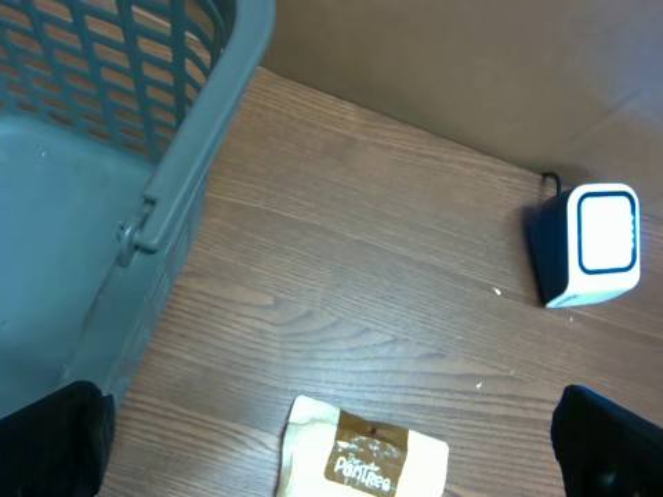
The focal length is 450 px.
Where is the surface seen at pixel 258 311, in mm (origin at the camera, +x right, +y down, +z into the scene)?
(-72, 62, 442)

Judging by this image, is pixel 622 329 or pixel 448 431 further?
pixel 622 329

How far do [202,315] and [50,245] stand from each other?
6.04 inches

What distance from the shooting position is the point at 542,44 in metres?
0.414

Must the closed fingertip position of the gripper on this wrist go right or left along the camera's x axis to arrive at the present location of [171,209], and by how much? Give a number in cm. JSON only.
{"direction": "left", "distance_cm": 5.7}

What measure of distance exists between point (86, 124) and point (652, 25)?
1.631 feet

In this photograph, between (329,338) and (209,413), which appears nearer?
(209,413)

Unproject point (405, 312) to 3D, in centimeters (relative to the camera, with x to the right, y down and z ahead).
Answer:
(7.8, 6.8, 47.6)

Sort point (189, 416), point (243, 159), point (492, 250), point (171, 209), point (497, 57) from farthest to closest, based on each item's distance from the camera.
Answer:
point (492, 250), point (243, 159), point (497, 57), point (189, 416), point (171, 209)

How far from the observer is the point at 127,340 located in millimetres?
171

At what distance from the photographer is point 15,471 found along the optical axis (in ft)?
0.235

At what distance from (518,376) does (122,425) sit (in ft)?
1.299

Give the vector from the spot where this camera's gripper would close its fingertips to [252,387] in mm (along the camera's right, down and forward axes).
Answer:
(-72, 96, 324)

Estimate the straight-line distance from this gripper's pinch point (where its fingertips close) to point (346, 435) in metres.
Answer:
0.343

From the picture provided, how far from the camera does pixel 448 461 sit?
0.440 m

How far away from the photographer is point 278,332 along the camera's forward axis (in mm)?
440

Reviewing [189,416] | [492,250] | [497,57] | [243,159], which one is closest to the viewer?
[189,416]

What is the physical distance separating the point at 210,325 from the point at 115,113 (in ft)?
0.685

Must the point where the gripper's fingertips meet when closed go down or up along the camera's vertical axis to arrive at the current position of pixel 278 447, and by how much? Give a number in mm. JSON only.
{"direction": "down", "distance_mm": 149}

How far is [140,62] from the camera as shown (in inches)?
12.21

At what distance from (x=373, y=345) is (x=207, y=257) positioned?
19.0 centimetres

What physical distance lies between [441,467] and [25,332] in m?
0.398

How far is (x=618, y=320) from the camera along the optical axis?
53.2 cm

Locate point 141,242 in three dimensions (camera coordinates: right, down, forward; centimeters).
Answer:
(-6.9, -0.2, 16.2)

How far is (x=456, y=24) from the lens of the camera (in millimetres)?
422

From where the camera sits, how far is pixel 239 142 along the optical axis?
49.3cm

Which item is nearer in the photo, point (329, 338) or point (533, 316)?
point (329, 338)
